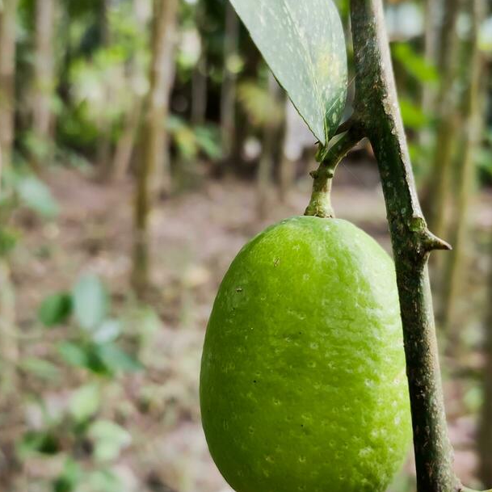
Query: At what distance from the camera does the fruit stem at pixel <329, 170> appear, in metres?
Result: 0.262
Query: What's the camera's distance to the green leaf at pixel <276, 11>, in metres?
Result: 0.243
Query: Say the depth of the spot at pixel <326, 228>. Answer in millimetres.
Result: 272
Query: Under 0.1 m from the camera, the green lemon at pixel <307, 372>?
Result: no
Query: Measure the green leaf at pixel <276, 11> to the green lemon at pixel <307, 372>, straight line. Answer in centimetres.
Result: 9.3
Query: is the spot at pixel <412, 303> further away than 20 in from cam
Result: no
